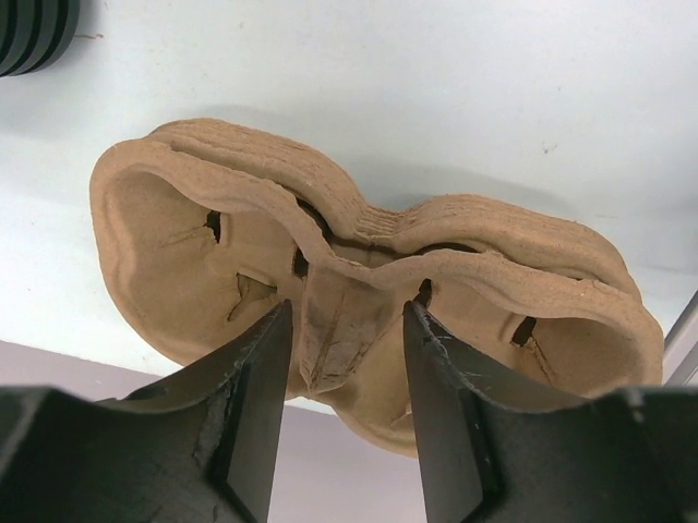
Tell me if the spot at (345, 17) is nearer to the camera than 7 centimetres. no
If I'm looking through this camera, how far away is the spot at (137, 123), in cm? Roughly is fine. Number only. 21
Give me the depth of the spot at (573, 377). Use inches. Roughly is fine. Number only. 6
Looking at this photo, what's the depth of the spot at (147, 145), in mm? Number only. 140
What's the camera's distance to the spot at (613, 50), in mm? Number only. 158
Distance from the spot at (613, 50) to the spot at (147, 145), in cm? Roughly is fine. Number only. 17
